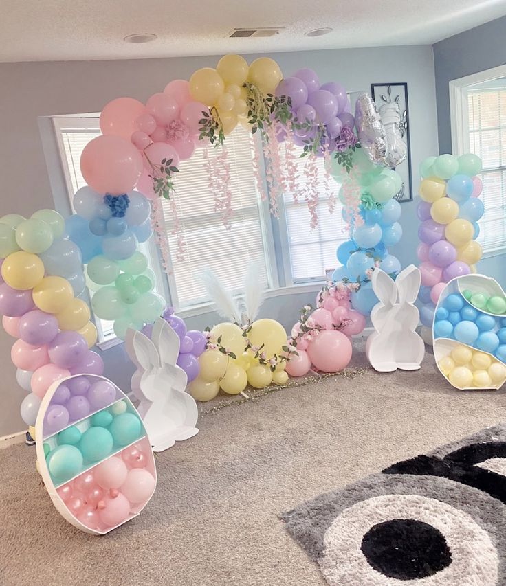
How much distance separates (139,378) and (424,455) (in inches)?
62.5

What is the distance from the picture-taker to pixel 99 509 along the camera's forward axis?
237 cm

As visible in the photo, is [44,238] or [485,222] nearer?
[44,238]

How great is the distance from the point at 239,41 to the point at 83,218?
1.61m

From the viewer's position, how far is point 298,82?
3.20 meters

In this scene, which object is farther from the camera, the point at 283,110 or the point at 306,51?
the point at 306,51

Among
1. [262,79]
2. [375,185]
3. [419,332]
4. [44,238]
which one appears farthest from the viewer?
[419,332]

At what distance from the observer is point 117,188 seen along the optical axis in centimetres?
276

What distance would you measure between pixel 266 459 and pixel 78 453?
99cm

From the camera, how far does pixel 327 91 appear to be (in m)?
3.35

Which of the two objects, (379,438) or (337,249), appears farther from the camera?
(337,249)

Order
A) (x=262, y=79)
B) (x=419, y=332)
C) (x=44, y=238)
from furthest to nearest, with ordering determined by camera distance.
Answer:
(x=419, y=332) > (x=262, y=79) > (x=44, y=238)

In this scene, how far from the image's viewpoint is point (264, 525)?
230 cm

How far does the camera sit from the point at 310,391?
3.64m

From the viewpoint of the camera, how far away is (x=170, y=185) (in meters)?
3.06

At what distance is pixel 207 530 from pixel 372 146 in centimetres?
250

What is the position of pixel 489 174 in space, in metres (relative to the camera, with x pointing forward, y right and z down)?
(4.82, 2.14, -1.07)

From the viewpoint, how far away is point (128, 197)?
2.89 m

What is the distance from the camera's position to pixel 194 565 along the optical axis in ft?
6.98

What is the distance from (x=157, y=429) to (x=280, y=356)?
1.04 m

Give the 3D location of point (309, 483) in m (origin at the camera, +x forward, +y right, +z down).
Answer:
(2.56, 0.27, 0.92)

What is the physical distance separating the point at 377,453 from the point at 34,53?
2953 mm

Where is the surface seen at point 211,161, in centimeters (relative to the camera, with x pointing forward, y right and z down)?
(322, -25, -79)
